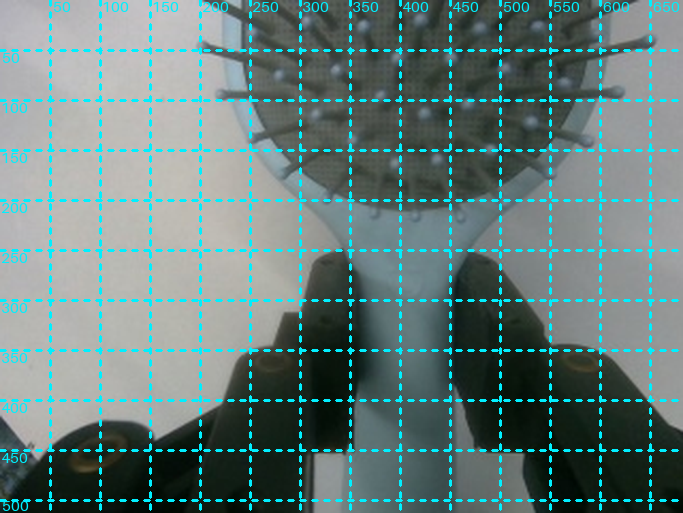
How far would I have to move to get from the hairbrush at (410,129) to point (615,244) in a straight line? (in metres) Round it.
Looks like 0.11 metres.
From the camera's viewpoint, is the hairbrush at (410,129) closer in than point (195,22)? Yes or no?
yes
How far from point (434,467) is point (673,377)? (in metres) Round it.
About 0.10 metres apart.
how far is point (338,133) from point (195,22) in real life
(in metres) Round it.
Best guess: 0.16 metres.
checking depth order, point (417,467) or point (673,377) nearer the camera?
Point (417,467), it seems.
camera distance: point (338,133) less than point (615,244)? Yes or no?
yes
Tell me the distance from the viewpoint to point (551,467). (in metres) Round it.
Close to 0.06 metres.
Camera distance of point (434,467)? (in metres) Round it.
Depth: 0.09 metres.
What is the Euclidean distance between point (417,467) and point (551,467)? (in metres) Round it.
I'd say 0.03 metres.
